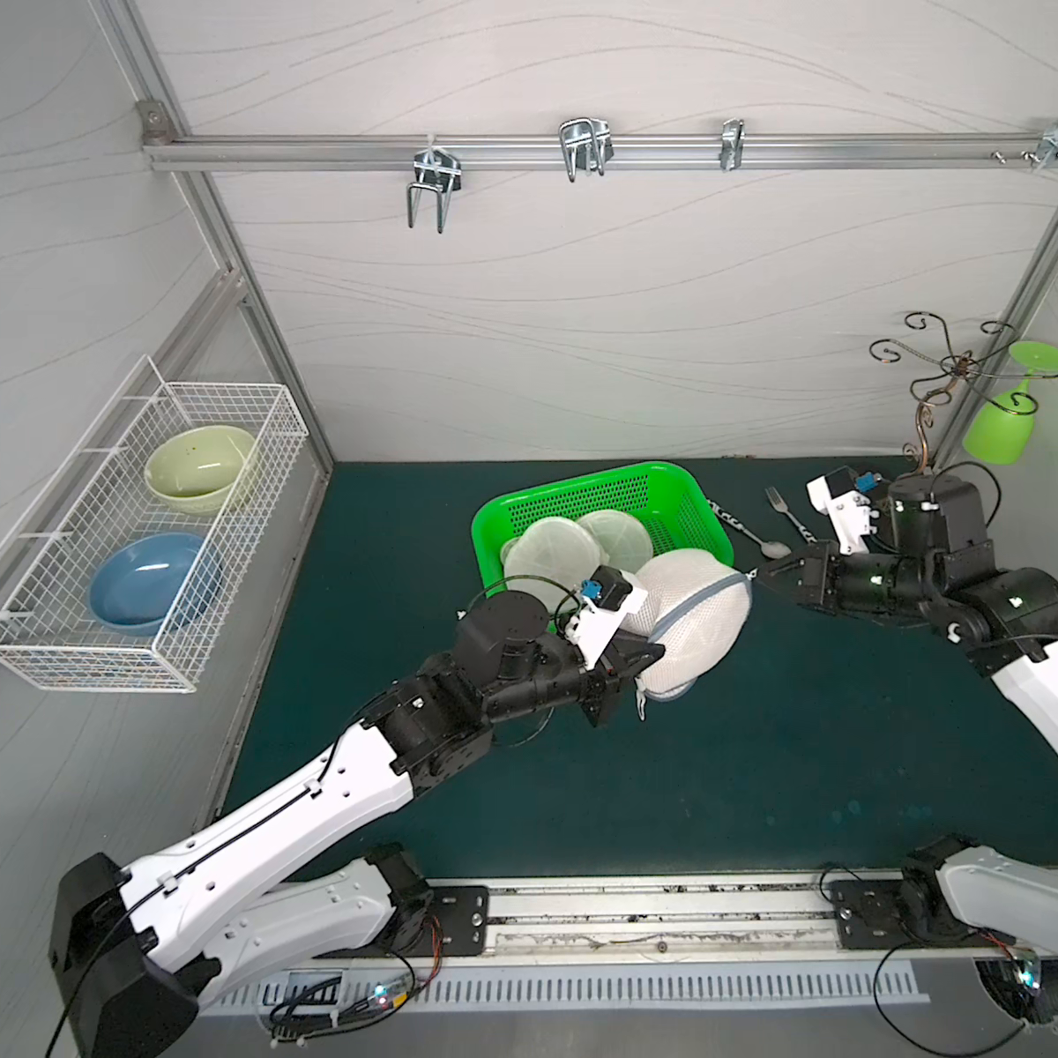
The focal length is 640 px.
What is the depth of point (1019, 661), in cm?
46.9
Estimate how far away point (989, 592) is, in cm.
49.4
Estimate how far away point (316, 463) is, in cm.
123.2
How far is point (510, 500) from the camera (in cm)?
105.5
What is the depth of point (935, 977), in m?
0.719
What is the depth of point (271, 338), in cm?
102.6
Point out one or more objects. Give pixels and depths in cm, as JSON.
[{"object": "green plastic wine glass", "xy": [1002, 430], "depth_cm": 97.2}, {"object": "aluminium base rail", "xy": [425, 922], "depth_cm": 74.3}, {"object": "blue ceramic bowl", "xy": [132, 588], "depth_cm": 65.8}]
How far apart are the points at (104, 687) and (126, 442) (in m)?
0.271
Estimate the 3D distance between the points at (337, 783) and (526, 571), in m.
0.571
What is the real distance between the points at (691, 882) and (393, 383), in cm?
90.6
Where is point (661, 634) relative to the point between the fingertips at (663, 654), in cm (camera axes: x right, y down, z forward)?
-0.3, -2.4, -1.7
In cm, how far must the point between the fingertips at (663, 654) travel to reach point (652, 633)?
3.2
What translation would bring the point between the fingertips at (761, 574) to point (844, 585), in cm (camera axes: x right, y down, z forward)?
5.6, 0.3, -9.6
